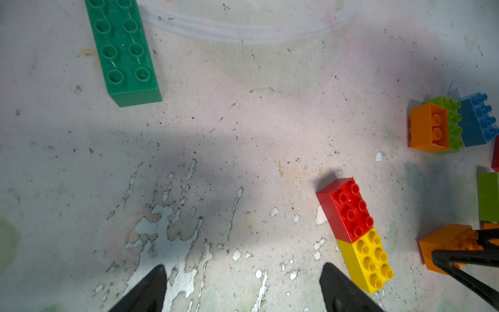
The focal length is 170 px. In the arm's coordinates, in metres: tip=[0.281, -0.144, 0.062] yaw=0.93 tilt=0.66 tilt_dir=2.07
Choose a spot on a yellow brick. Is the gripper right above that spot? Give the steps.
Yellow brick: at (364, 255)
Going straight down, the gripper lands at: (224, 239)
Error right in the image ≈ 0.127 m
Error up in the image ≈ -0.018 m
Image right, in the arm's axes = (cos(yaw), sin(yaw)) = (cos(0.93), sin(0.93)) = (0.598, 0.802)
Image up, in the arm's axes = (-sin(yaw), cos(yaw)) = (-0.802, 0.598)
Move = error right × image right + error up × image up = 0.127 × (0.598, 0.802) + (-0.018) × (-0.802, 0.598) = (0.090, 0.091) m
Goal = tip + move = (0.281, -0.144) + (0.090, 0.091) = (0.371, -0.053) m
Length of the move = √(0.090² + 0.091²) = 0.128 m
Lined up (within 0.02 m)? 0.128 ≥ 0.02, so no
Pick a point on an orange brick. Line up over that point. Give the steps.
Orange brick: at (428, 118)
Going straight down, the gripper lands at: (224, 239)
Error right in the image ≈ 0.233 m
Error up in the image ≈ 0.115 m
Image right, in the arm's axes = (cos(yaw), sin(yaw)) = (cos(0.93), sin(0.93)) = (0.598, 0.802)
Image up, in the arm's axes = (-sin(yaw), cos(yaw)) = (-0.802, 0.598)
Move = error right × image right + error up × image up = 0.233 × (0.598, 0.802) + 0.115 × (-0.802, 0.598) = (0.047, 0.256) m
Goal = tip + move = (0.281, -0.144) + (0.047, 0.256) = (0.328, 0.112) m
Length of the move = √(0.047² + 0.256²) = 0.260 m
Lined up before the move (within 0.02 m)? 0.260 ≥ 0.02, so no
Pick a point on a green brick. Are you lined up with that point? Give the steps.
Green brick: at (130, 80)
Going straight down, the gripper lands at: (224, 239)
Error right in the image ≈ -0.069 m
Error up in the image ≈ 0.108 m
Image right, in the arm's axes = (cos(yaw), sin(yaw)) = (cos(0.93), sin(0.93)) = (0.598, 0.802)
Image up, in the arm's axes = (-sin(yaw), cos(yaw)) = (-0.802, 0.598)
Move = error right × image right + error up × image up = -0.069 × (0.598, 0.802) + 0.108 × (-0.802, 0.598) = (-0.128, 0.009) m
Goal = tip + move = (0.281, -0.144) + (-0.128, 0.009) = (0.153, -0.135) m
Length of the move = √((-0.128)² + 0.009²) = 0.128 m
Lined up (within 0.02 m)? 0.128 ≥ 0.02, so no
